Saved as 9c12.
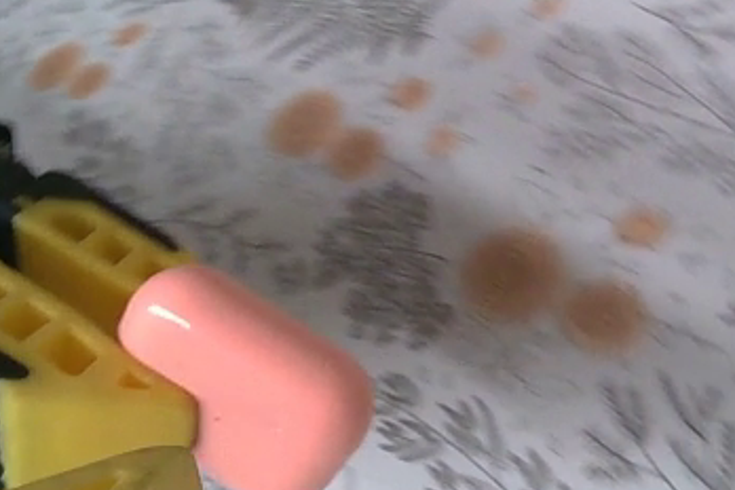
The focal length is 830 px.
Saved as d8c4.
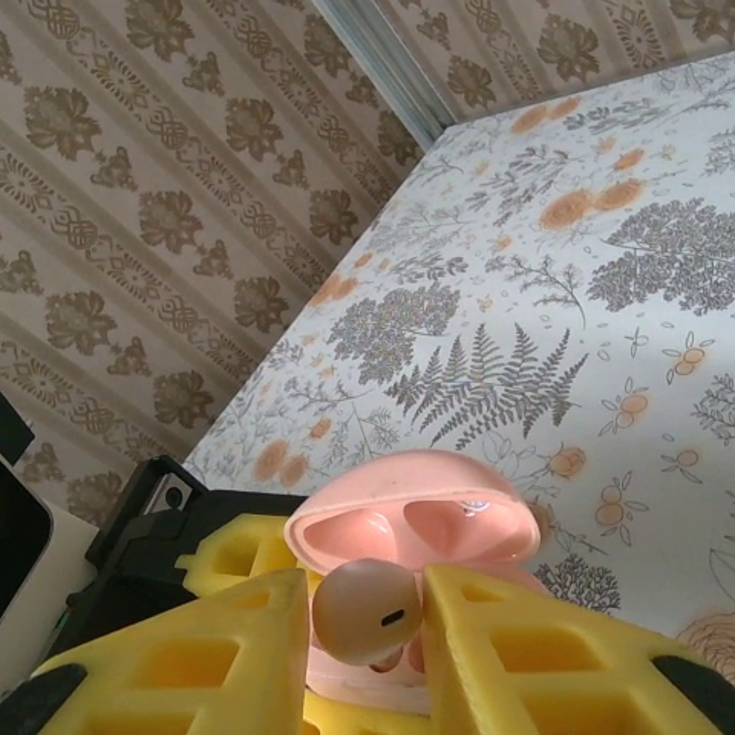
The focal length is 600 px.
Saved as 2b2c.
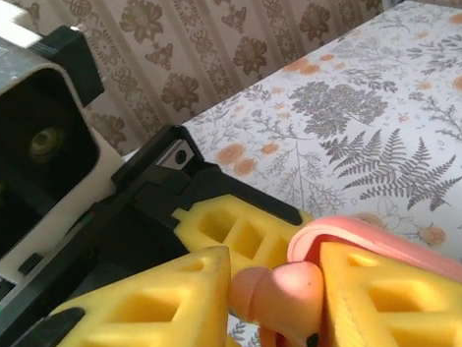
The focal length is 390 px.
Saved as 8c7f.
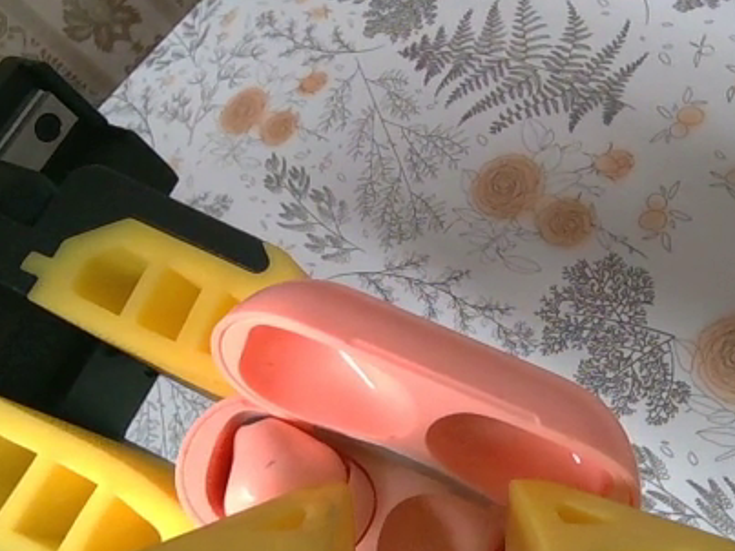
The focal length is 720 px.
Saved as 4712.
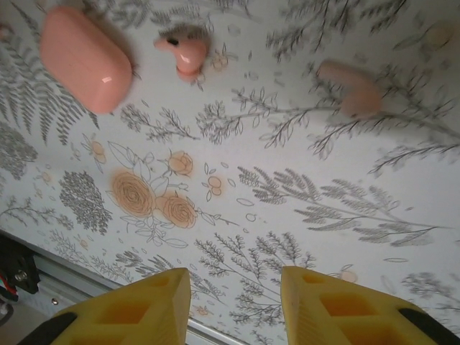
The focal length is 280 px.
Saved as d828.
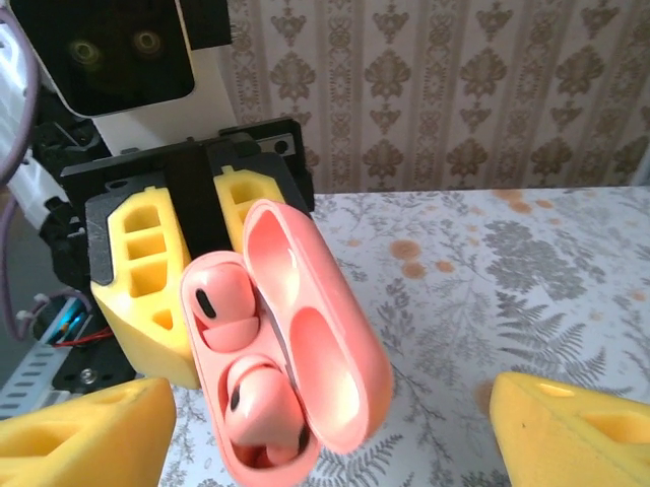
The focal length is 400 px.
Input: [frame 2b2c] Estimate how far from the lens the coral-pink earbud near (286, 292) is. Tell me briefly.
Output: The coral-pink earbud near (286, 292) sits 8 cm from the camera.
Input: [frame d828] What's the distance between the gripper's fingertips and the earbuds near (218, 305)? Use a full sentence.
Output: Measured at the fingertips, my distance to the earbuds near (218, 305) is 3 cm.
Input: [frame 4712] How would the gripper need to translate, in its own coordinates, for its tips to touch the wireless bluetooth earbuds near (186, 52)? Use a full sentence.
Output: The displacement from the fingertips to the wireless bluetooth earbuds near (186, 52) in the end-effector frame is 2 cm left, 7 cm up and 8 cm forward.
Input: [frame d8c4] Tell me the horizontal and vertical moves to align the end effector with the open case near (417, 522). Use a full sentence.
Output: For a straight-on approach to the open case near (417, 522), shift the end effector 1 cm right and 0 cm up.
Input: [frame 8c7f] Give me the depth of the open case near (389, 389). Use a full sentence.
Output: Looking through the camera, the open case near (389, 389) is about 9 cm away.
